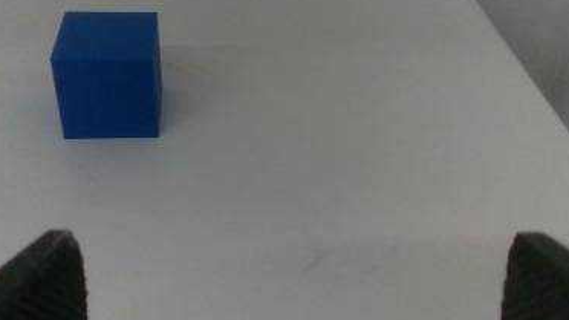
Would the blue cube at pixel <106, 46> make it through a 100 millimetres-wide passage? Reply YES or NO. YES.
